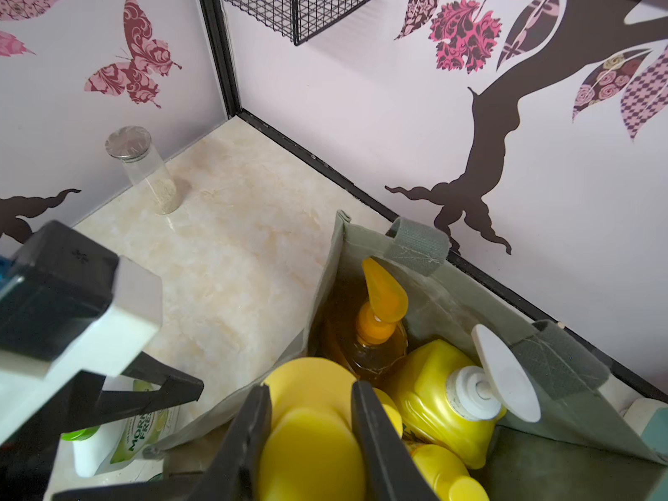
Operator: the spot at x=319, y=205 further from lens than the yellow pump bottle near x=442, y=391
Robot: Yes
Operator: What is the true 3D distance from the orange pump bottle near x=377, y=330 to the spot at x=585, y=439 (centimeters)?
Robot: Best guess: 15.0 cm.
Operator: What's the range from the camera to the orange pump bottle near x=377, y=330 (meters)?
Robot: 0.259 m.
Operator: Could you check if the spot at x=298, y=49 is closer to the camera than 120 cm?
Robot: Yes
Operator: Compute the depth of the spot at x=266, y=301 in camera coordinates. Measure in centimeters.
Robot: Approximately 48.6 cm.
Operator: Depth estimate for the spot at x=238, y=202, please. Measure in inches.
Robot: It's about 22.5 in away.
